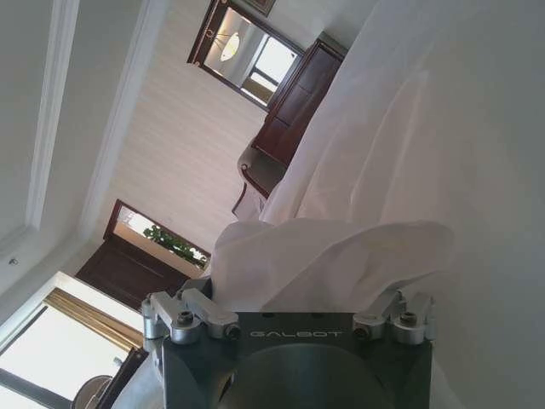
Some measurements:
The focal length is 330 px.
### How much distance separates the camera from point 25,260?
The camera is 384.0 centimetres from point 25,260.

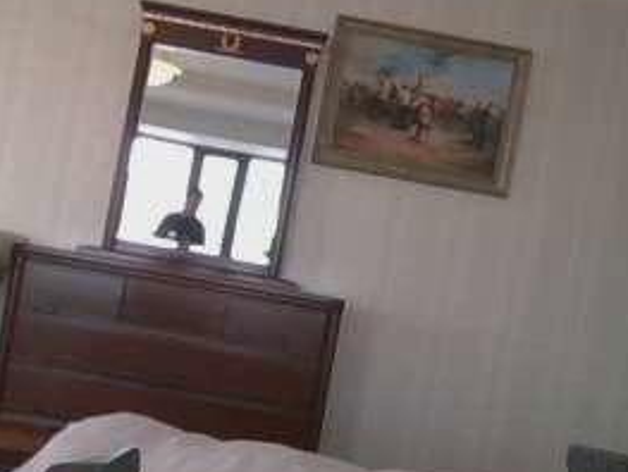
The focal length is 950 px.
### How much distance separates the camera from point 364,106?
The camera is 362.3 centimetres from point 364,106.

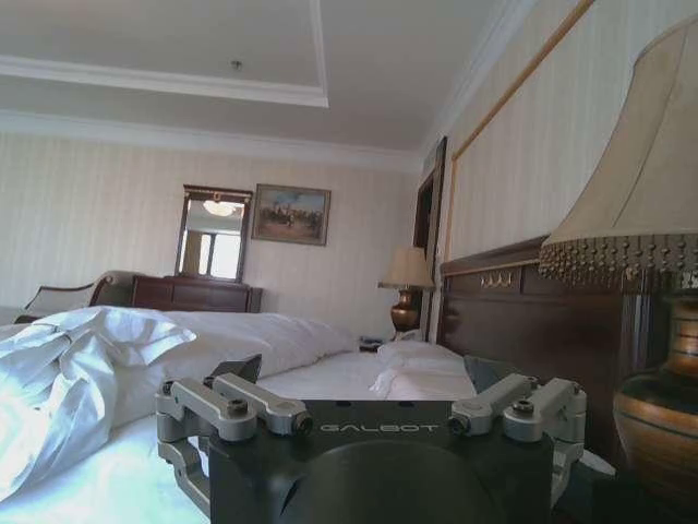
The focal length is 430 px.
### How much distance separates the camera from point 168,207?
The camera is 438.9 centimetres from point 168,207.

